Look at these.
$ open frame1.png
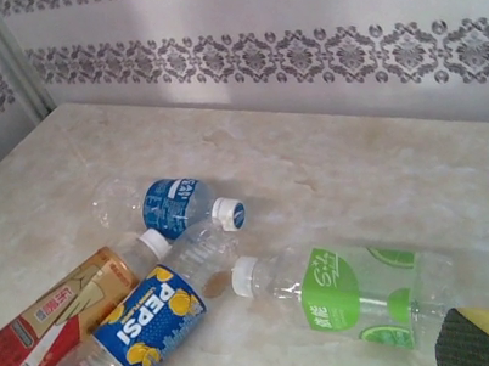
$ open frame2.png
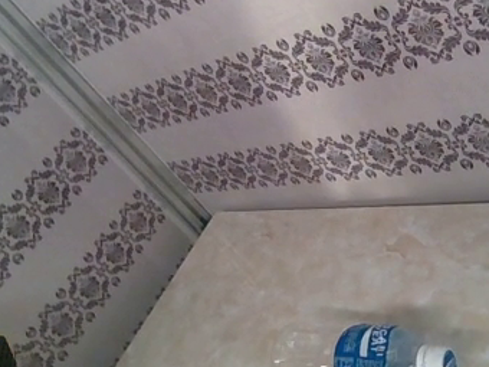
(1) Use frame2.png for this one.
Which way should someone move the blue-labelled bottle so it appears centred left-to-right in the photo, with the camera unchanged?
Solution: left
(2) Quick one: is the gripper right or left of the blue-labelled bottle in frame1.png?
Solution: right
